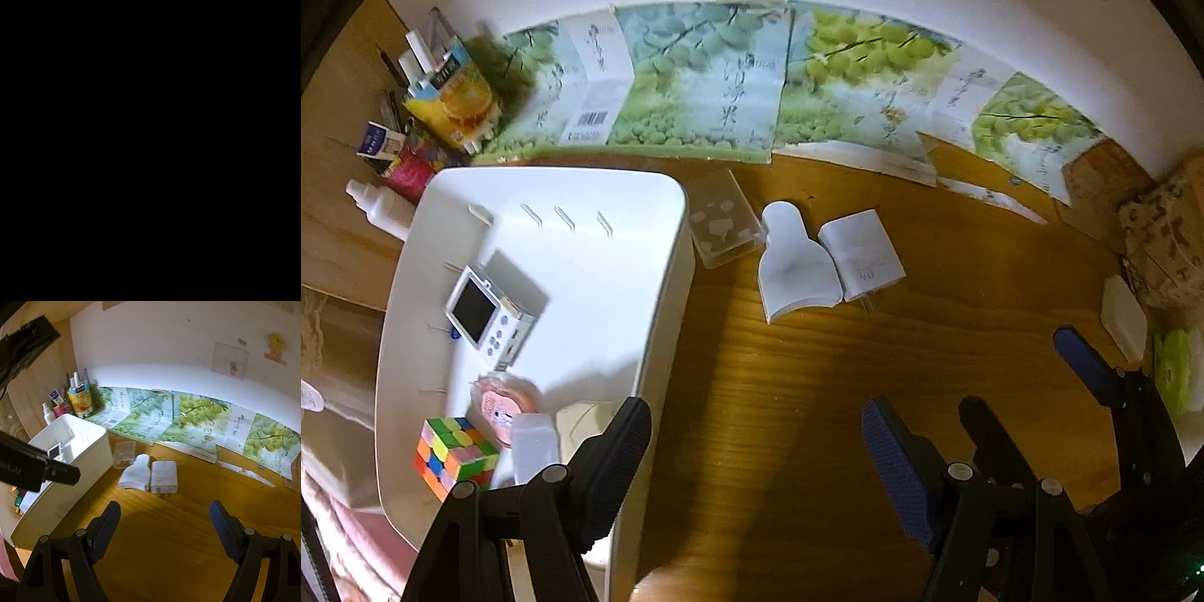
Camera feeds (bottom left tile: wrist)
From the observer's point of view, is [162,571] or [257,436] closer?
[162,571]

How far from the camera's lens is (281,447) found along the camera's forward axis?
240mm

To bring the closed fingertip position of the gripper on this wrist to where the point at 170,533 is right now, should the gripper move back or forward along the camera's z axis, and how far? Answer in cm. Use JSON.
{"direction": "forward", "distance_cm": 7.0}

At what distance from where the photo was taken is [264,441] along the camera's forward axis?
266mm

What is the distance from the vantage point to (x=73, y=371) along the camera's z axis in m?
0.454

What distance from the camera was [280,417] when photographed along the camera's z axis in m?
0.208

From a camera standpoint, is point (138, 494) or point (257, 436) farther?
point (257, 436)

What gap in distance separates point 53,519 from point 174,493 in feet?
0.777

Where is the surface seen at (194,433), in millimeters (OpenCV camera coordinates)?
(114, -47, 360)

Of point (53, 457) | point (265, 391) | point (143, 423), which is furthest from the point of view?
point (143, 423)

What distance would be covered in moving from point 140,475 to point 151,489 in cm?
3.5

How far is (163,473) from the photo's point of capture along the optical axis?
25.0 cm

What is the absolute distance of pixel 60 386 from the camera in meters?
0.433

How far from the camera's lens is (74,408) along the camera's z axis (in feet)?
1.531

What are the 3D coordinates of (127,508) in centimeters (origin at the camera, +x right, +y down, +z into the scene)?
(-4.2, 9.8, 23.4)

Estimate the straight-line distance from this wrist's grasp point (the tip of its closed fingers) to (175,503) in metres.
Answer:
0.118

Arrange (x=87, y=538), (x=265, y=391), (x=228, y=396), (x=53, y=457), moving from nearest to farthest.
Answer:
(x=87, y=538), (x=265, y=391), (x=228, y=396), (x=53, y=457)

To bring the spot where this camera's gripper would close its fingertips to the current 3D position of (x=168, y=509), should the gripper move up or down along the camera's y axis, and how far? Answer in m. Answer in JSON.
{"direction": "down", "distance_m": 0.050}

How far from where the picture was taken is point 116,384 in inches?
16.58

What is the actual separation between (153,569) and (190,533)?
0.083m

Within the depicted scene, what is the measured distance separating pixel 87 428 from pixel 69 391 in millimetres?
235

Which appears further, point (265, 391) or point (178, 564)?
point (265, 391)

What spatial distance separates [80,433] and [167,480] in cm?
27.9

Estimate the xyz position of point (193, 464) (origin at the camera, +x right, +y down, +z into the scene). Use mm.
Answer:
(90, 27, 289)

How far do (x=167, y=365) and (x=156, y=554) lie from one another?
383 mm

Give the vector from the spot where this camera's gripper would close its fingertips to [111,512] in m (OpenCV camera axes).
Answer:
(-0.043, -0.006, -0.033)

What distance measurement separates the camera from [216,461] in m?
0.288
